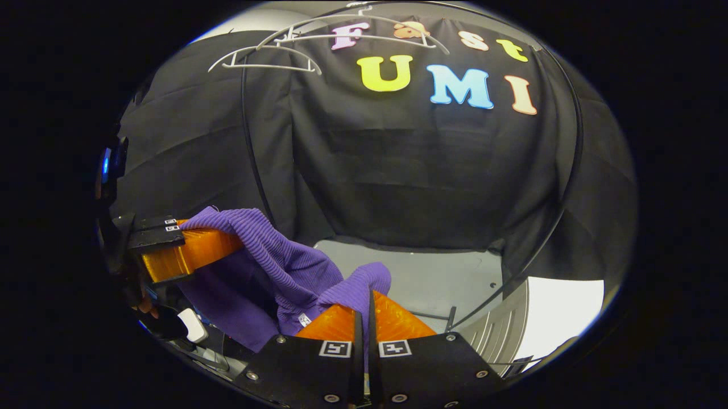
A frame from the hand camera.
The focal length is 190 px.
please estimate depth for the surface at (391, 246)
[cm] 126.1 centimetres
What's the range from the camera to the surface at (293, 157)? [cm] 103.5 centimetres
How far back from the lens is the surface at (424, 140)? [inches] 31.4 inches
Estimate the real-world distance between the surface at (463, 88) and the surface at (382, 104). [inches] 17.4 inches
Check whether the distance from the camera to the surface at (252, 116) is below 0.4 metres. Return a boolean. False
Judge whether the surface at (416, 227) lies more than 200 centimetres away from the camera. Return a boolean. False
